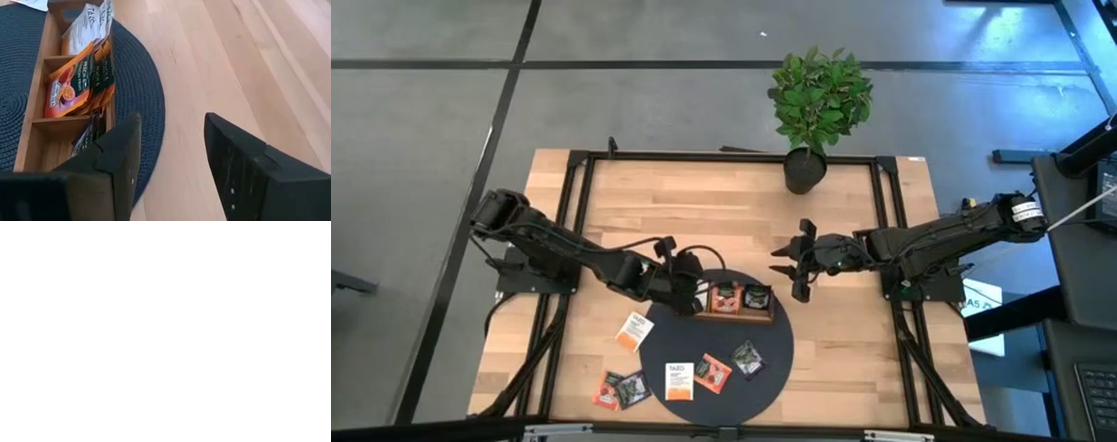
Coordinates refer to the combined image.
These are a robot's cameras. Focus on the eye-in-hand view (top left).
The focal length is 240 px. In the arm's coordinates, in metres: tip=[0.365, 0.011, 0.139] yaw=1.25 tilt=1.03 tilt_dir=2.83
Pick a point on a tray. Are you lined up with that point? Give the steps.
Tray: pixel (46, 113)
Going straight down, the gripper lands at: (165, 205)
Gap right in the image ~ -0.119 m
Gap up in the image ~ 0.074 m
Image right, in the arm's axes = (cos(yaw), sin(yaw)) = (cos(1.25), sin(1.25)) = (0.315, 0.949)
Image up, in the arm's axes = (-sin(yaw), cos(yaw)) = (-0.949, 0.315)
Move = gap right * image right + gap up * image up = -0.119 * (0.315, 0.949) + 0.074 * (-0.949, 0.315) = (-0.108, -0.090) m
Target = tip + move = (0.365, 0.011) + (-0.108, -0.090) = (0.257, -0.079) m
Distance to move = sqrt((-0.108)**2 + (-0.090)**2) = 0.141 m
Lined up (within 0.02 m)? 0.141 >= 0.02, so no
